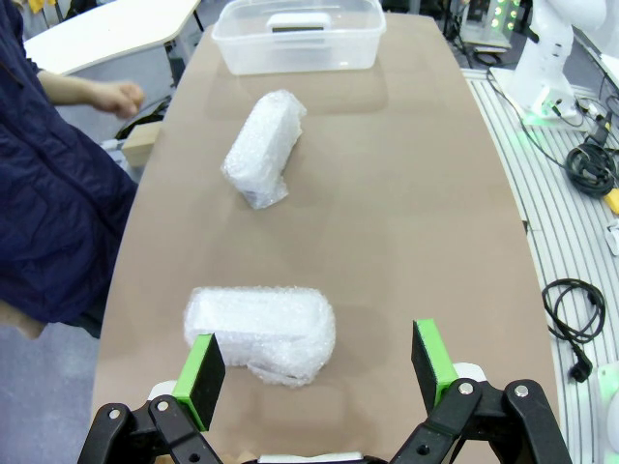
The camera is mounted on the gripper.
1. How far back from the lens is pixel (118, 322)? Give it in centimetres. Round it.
Around 42 centimetres.
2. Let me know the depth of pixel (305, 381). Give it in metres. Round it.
About 0.35 metres from the camera.
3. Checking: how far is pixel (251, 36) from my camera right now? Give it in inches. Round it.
Around 22 inches.
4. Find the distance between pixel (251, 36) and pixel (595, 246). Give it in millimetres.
Best guess: 799 millimetres.
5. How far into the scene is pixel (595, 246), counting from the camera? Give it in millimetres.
Depth: 574 millimetres.
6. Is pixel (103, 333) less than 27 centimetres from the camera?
No.
